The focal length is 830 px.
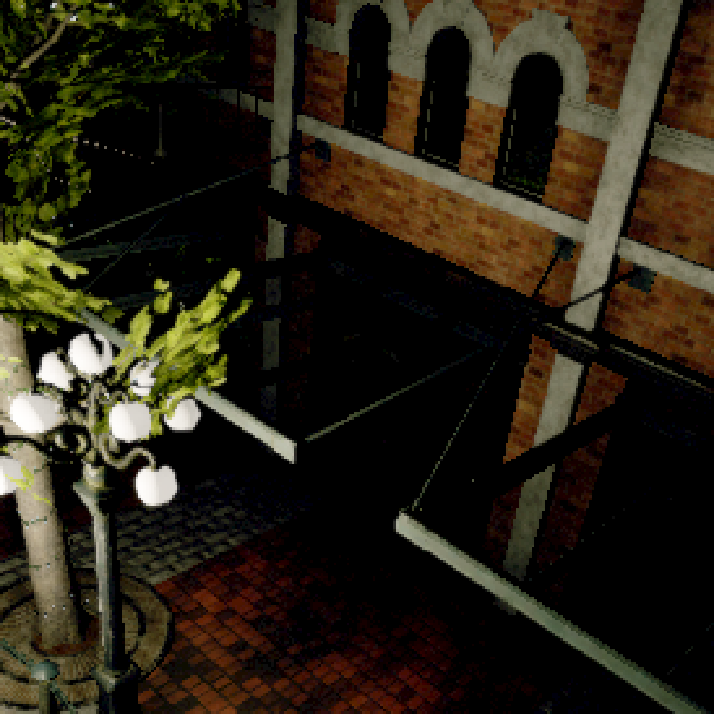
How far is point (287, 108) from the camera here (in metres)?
9.37

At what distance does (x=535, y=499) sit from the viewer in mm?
8121

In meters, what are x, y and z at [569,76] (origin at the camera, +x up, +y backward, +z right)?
(2.24, -7.08, 1.79)

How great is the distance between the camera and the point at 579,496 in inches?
311

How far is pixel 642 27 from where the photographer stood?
6407 mm

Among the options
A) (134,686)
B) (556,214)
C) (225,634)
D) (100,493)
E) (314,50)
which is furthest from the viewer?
(314,50)

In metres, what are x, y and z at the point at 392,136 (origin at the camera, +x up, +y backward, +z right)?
(2.09, -8.63, 0.42)

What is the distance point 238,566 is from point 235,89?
17.2 ft

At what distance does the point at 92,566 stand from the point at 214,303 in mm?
4489

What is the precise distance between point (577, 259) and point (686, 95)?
5.21 feet

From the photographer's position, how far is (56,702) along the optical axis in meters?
6.73

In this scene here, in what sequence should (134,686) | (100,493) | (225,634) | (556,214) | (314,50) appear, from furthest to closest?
(314,50) → (225,634) → (556,214) → (134,686) → (100,493)

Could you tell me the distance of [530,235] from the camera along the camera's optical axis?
25.2 feet

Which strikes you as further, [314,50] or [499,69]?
[314,50]

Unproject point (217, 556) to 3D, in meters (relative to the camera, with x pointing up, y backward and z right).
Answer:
(-2.24, -9.25, -1.49)

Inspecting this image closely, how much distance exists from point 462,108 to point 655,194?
2.21m

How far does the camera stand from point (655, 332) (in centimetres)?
697

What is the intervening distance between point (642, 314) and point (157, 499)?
4269mm

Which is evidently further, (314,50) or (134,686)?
(314,50)

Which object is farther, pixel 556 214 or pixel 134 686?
pixel 556 214

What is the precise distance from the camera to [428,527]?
526 cm

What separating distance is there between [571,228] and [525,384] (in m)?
1.62

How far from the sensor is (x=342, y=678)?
25.4ft
